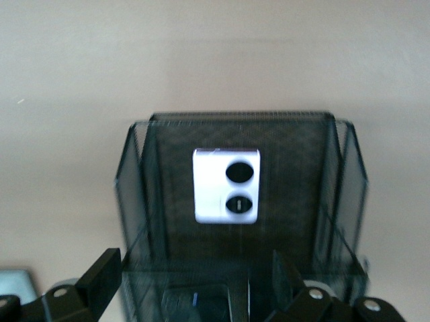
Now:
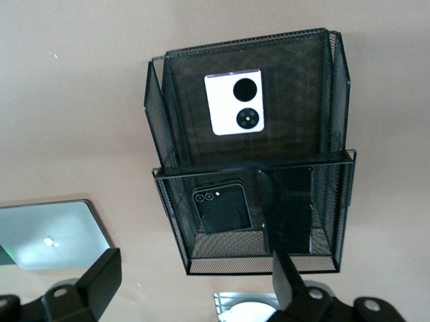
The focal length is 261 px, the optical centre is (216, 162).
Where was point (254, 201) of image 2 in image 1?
[241, 310]
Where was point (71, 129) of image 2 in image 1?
[24, 184]
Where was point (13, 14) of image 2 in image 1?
out of view
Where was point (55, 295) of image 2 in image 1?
on the gripper
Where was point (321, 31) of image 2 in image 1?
[327, 117]
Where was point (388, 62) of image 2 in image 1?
[392, 154]
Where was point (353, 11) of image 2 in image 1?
[359, 99]
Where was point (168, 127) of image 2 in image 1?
[142, 201]
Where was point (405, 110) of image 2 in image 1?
[408, 205]
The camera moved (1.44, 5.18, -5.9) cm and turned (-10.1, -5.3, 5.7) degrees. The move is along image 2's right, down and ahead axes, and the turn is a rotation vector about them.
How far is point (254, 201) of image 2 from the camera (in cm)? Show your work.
In image 1: (241, 310)
Lens distortion: small
Without the rotation = (241, 310) rotated by (10.1, 5.3, -5.7) degrees = (274, 252)
Parallax in y = 252 - 201 = 51 px
Pixels from centre = 252 - 162 = 90 px
Depth = (focal length · move down - pixels from centre · move ahead) / parallax = (261 · 5.18 - 90 · (-5.9)) / 51 = (1351.98 - (-531)) / 51 = 1882.98 / 51 = 36.9 cm
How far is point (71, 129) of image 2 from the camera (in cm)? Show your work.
In image 1: (24, 184)
Lens distortion: small
Without the rotation = (24, 184) rotated by (10.1, 5.3, -5.7) degrees = (60, 155)
Parallax in y = 155 - 129 = 26 px
Pixels from centre = 155 - 162 = -7 px
Depth = (focal length · move down - pixels from centre · move ahead) / parallax = (261 · 5.18 - (-7) · (-5.9)) / 26 = (1351.98 - 41.3) / 26 = 1310.68 / 26 = 50.4 cm
